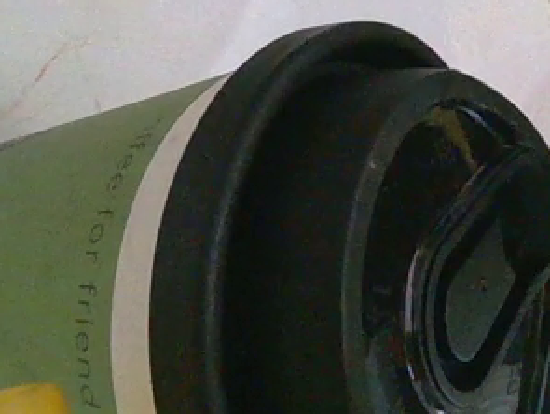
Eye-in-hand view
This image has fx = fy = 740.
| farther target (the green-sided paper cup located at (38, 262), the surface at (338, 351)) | the green-sided paper cup located at (38, 262) |
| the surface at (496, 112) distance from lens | 111 mm |
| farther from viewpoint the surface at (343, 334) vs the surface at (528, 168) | the surface at (528, 168) |
